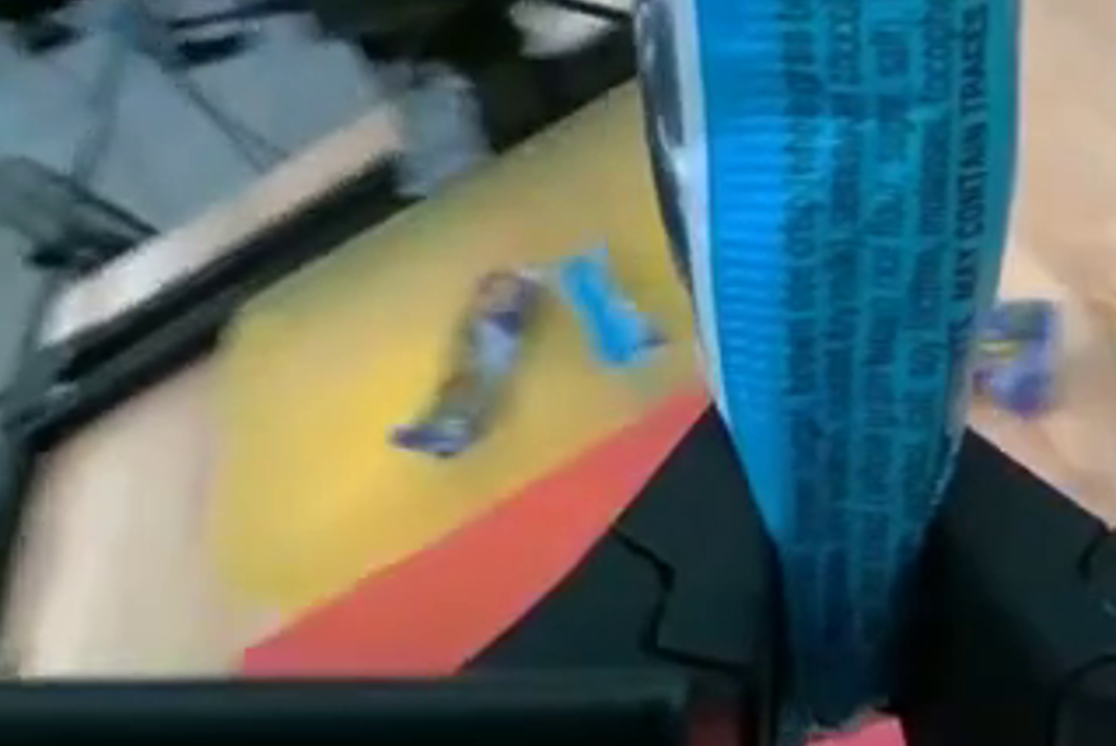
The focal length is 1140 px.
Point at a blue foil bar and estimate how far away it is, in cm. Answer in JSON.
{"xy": [816, 110], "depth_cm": 6.4}
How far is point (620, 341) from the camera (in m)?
0.522
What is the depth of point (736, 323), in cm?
7.0
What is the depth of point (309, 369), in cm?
58.0
